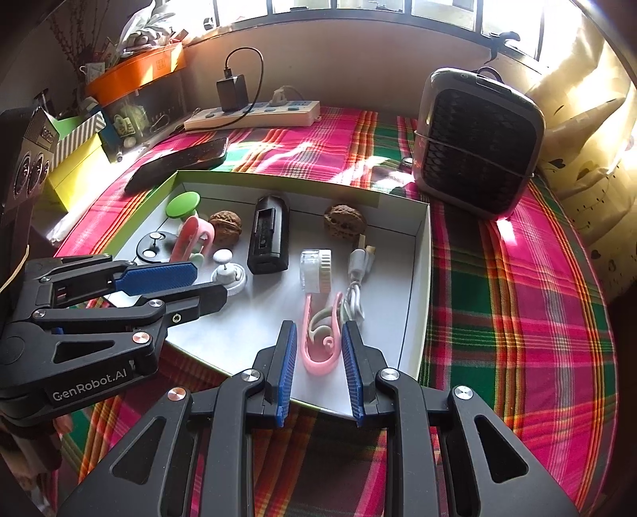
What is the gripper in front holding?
Nothing
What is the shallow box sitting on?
A plaid tablecloth
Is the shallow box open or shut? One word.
Open
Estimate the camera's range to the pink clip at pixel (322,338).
5.3 in
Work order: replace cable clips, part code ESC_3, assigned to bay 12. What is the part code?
The part code is ESC_3.
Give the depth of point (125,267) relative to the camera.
4.7 in
